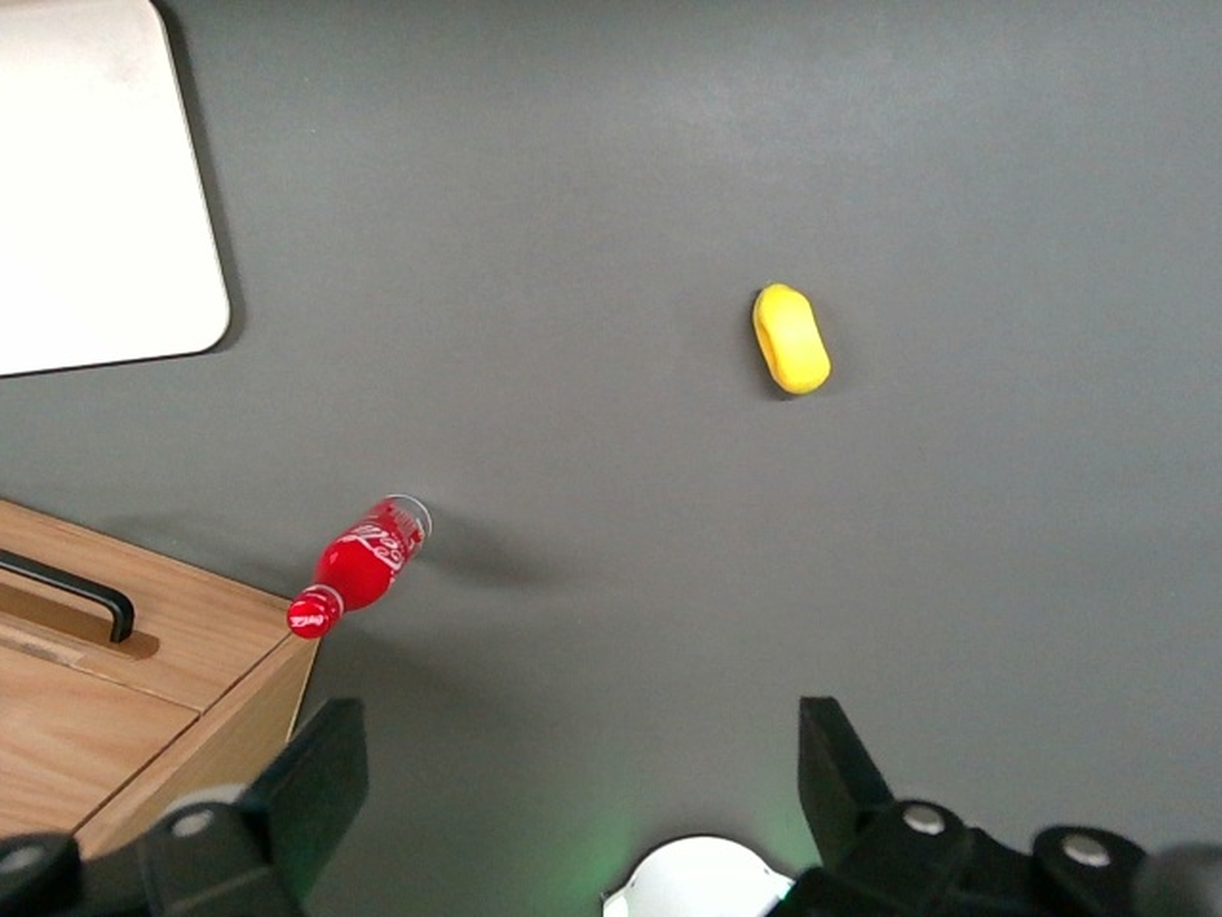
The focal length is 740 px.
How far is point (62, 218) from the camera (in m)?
0.569
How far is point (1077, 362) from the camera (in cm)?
59.9
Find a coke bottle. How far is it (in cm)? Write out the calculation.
Location: (363, 562)
Edges: (332, 542), (383, 593)
Size in the image = √((383 - 332)² + (593 - 542)²) = 72 px
True size ≈ 5.1 cm
Depth = focal length · true size / size in the image = 740 · 5.1 / 72 = 52.4 cm
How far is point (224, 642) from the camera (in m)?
0.554
